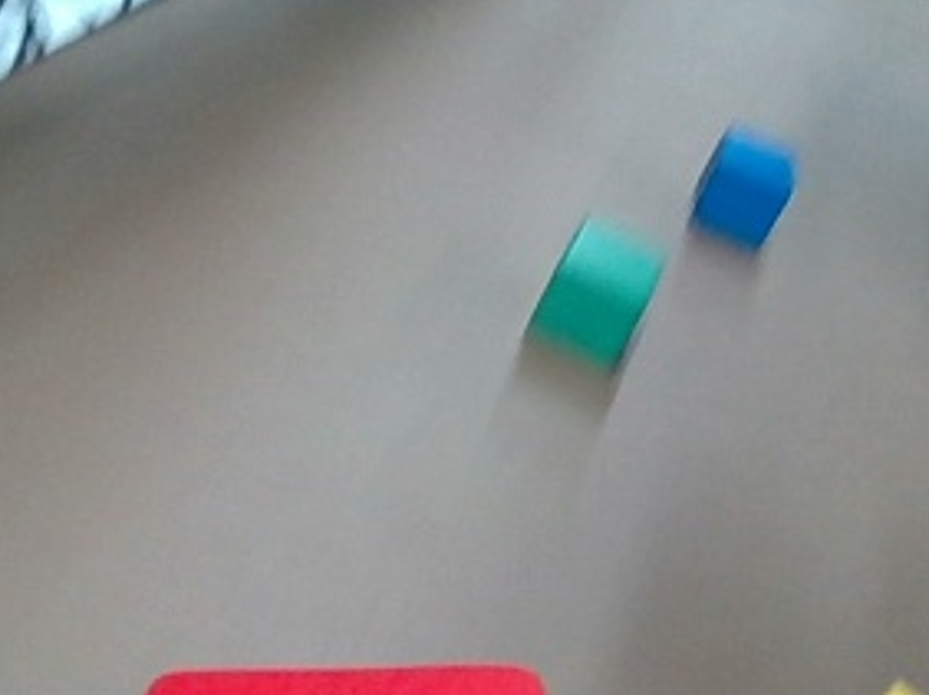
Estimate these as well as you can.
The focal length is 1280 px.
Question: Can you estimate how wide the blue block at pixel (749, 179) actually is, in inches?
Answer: Looks like 2.2 in.

